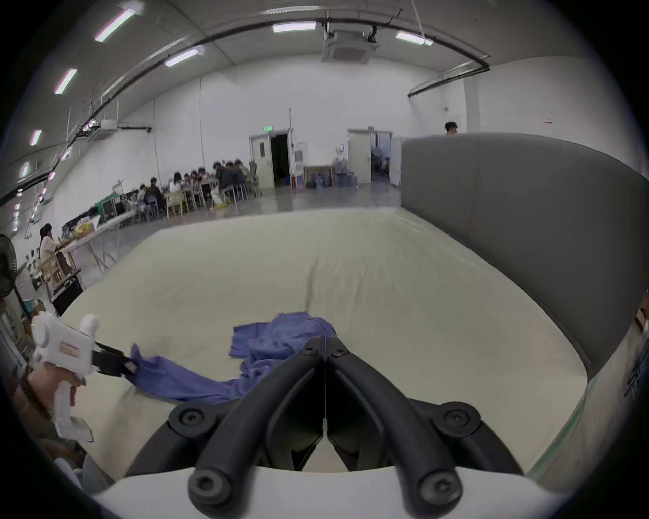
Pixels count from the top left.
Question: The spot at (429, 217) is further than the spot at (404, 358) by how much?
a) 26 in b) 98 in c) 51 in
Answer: a)

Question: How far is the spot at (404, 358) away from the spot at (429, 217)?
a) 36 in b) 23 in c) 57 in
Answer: a)

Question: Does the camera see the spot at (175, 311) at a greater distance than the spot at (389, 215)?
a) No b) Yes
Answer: a)

